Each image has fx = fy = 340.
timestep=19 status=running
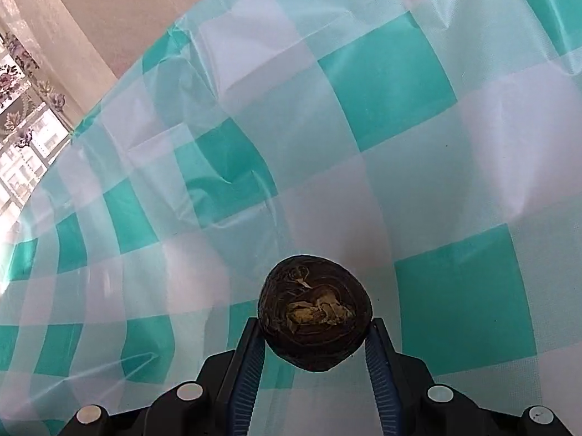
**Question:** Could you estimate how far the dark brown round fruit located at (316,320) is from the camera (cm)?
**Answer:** 11.0 cm

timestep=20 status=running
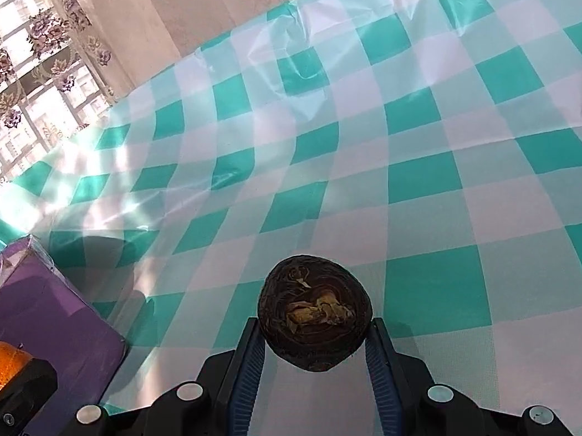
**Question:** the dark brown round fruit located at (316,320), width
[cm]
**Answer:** 4.1 cm

